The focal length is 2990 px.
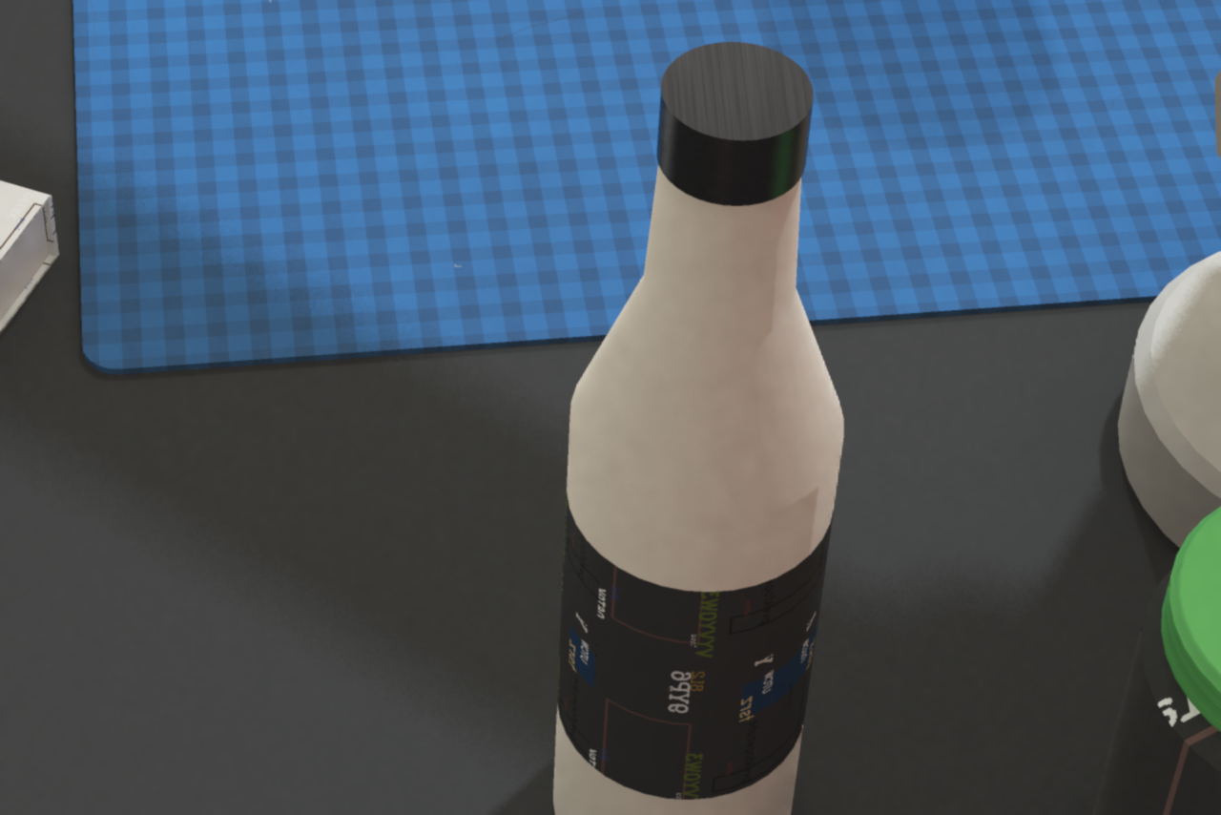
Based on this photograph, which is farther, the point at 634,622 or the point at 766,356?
the point at 634,622

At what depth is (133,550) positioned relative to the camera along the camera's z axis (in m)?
0.80

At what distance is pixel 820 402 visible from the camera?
2.090ft

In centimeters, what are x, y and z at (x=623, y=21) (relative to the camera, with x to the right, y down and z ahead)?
(0.4, -12.4, 96.4)

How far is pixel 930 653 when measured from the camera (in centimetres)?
78.8

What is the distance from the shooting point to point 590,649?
680 millimetres

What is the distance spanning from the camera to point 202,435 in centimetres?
83.2

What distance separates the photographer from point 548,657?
0.78m

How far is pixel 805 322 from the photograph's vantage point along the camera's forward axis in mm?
631

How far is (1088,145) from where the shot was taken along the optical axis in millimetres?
930

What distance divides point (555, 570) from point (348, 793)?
91mm

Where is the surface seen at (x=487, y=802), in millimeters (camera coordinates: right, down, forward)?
(-31, 99, 749)

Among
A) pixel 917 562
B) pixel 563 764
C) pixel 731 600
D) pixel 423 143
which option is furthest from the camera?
pixel 423 143

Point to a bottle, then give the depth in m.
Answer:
(701, 473), 0.627 m

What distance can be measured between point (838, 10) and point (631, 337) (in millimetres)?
371

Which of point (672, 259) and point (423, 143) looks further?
point (423, 143)

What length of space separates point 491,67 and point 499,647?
0.23 meters

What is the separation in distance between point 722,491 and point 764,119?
88 millimetres
